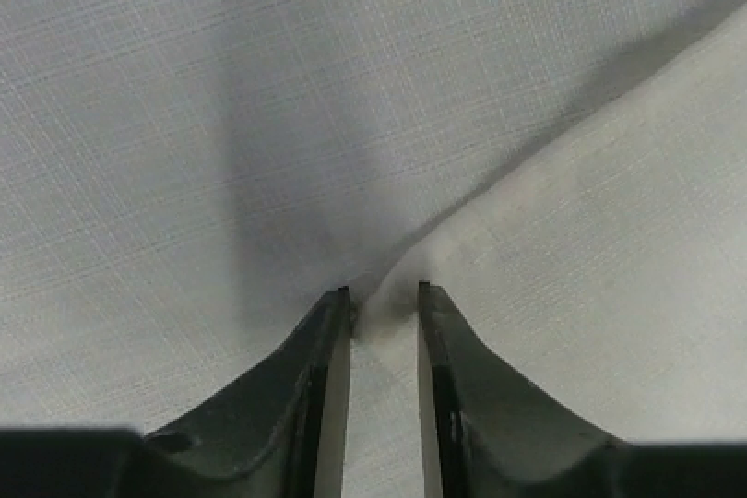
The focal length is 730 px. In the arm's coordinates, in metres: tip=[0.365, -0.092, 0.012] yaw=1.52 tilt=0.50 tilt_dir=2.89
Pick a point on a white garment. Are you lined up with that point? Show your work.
White garment: at (161, 47)
Where the gripper would land: (381, 300)
Gap right in the image ~ -0.038 m
Gap up in the image ~ 0.053 m
Image right, in the arm's axes = (cos(yaw), sin(yaw)) = (cos(1.52), sin(1.52)) = (0.051, 0.999)
Image up, in the arm's axes = (-sin(yaw), cos(yaw)) = (-0.999, 0.051)
Move = gap right * image right + gap up * image up = -0.038 * (0.051, 0.999) + 0.053 * (-0.999, 0.051) = (-0.055, -0.035) m
New position = tip + move = (0.365, -0.092) + (-0.055, -0.035) = (0.310, -0.127) m
Length of the move = sqrt((-0.055)**2 + (-0.035)**2) = 0.065 m
Lined up (within 0.02 m)? 0.065 >= 0.02, so no
